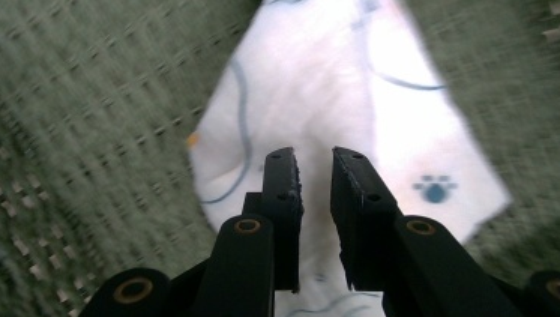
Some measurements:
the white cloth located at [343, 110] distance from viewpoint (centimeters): 12.6
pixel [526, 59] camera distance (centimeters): 16.0
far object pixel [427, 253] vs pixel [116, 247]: pixel [116, 247]
